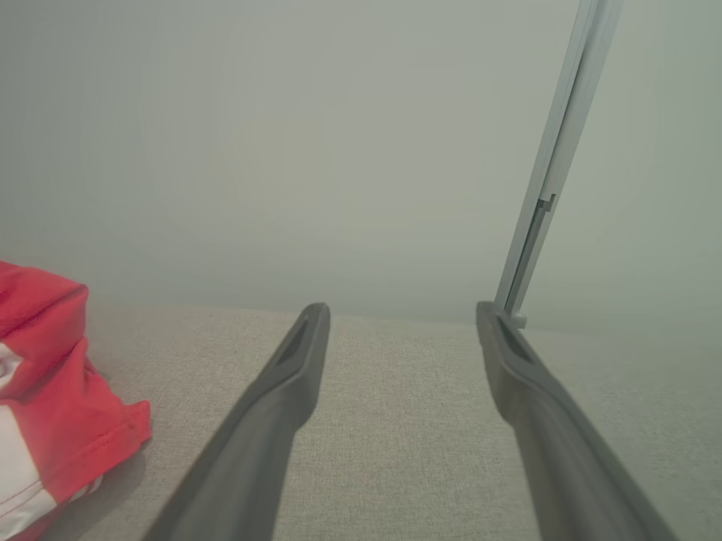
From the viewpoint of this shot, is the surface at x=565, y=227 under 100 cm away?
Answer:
yes
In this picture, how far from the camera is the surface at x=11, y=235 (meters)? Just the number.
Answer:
0.672
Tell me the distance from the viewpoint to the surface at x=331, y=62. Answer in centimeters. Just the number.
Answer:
58.5
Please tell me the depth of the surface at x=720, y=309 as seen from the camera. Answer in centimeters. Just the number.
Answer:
76.9
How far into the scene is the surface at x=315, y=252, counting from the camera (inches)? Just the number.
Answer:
27.7
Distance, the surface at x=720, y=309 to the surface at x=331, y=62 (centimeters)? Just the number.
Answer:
102.1
